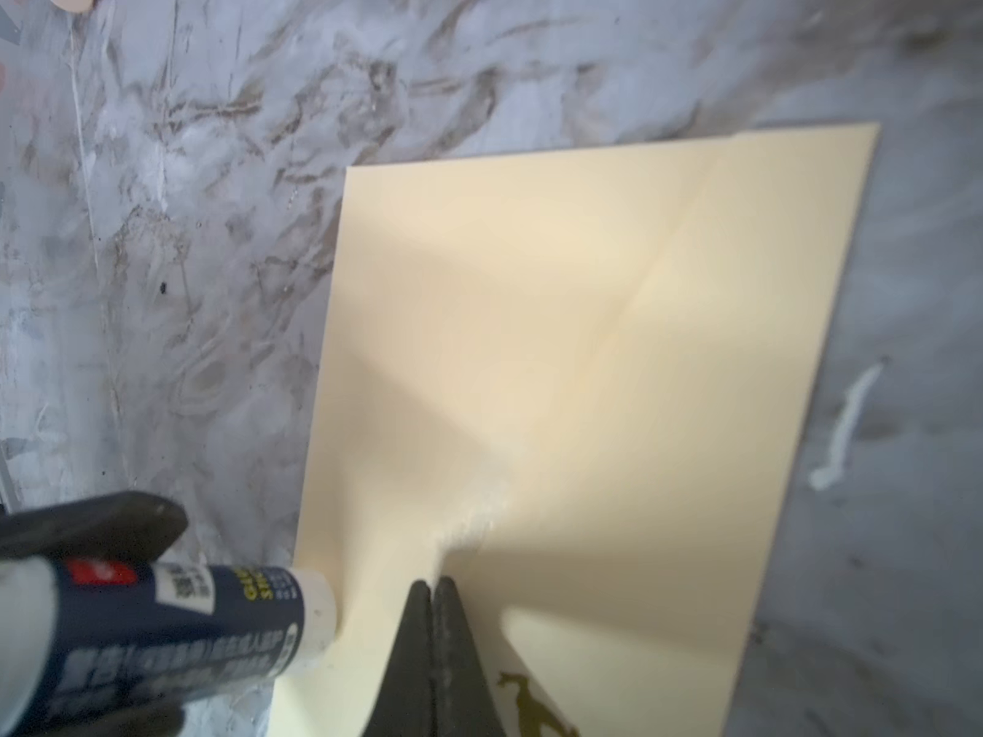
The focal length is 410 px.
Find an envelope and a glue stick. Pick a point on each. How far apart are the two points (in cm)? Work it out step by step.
Envelope: at (587, 319), depth ≈ 8.1 cm
Glue stick: at (248, 612), depth ≈ 9.1 cm
Offset across the image ≈ 9.2 cm
Depth offset = 9.1 - 8.1 = 1.0 cm
Straight-line distance = √(offset across the image² + depth offset²) = √(9.2² + 1.0²) = 9.3 cm
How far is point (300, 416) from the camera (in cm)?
13.3
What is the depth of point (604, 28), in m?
0.081
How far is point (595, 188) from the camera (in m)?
0.081
